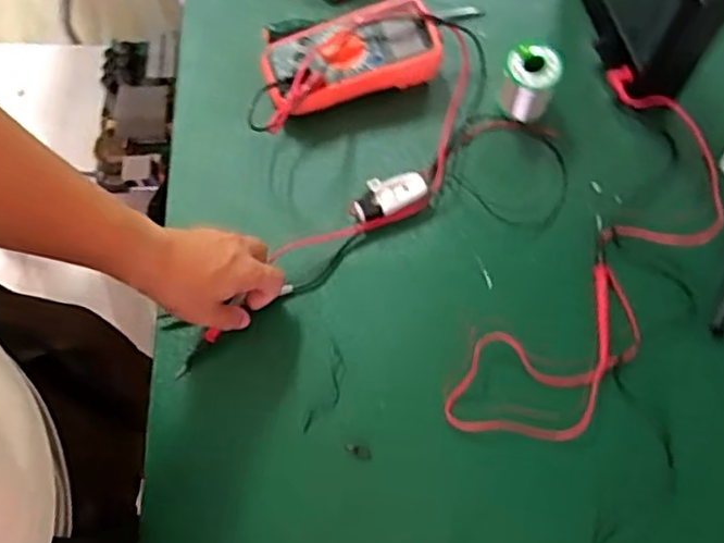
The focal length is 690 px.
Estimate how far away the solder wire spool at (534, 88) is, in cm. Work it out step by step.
Endpoints: (531, 44), (531, 123)
True size ≈ 7.7 cm
Apparent size = 123 - 44 = 79 px
Distance = focal length * true size / apparent size = 690 * 7.7 / 79 = 67.3 cm
